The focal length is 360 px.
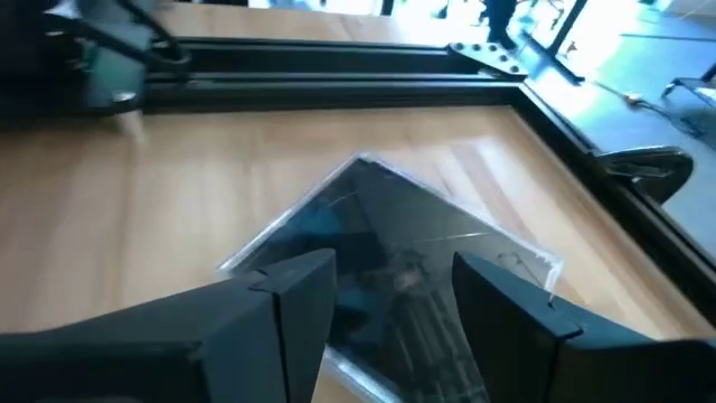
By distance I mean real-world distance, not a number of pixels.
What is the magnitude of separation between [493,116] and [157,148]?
10.20 inches

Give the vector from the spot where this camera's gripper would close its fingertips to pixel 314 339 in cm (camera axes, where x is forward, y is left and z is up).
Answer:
(-2.8, 2.1, -1.2)

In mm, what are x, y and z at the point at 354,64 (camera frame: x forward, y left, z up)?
(310, 8, 118)

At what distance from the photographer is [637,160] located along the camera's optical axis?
276 millimetres

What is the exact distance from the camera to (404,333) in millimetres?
168

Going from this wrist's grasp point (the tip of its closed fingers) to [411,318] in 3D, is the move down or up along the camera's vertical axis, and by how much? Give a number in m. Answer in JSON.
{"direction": "down", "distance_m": 0.037}

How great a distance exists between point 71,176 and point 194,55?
0.122 metres

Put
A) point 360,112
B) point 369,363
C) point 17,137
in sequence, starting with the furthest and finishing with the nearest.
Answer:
1. point 360,112
2. point 17,137
3. point 369,363

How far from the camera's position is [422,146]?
26.5cm

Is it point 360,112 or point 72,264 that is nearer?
point 72,264

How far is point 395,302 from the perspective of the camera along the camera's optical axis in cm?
17.7

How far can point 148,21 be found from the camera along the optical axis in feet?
0.729

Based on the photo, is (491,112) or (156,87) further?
(491,112)

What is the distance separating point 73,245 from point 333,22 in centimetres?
30.9

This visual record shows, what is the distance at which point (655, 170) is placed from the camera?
0.912 feet

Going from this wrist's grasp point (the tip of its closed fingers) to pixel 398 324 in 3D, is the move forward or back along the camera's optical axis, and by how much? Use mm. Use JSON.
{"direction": "forward", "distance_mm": 61}

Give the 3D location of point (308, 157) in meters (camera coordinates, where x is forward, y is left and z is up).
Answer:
(0.235, 0.036, 0.029)

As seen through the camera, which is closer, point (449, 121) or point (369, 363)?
point (369, 363)

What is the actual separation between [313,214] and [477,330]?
131 mm

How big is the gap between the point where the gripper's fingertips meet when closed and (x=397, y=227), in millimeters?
101

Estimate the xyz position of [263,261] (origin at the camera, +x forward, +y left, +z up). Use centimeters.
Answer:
(17.8, 4.9, -2.9)

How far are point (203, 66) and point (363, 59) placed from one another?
0.128m

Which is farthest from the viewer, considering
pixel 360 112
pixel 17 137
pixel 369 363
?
pixel 360 112

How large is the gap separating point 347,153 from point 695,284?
22.8 centimetres

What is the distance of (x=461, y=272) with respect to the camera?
0.097 meters

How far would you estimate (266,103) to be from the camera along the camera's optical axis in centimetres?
25.5

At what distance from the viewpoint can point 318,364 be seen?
0.084 metres
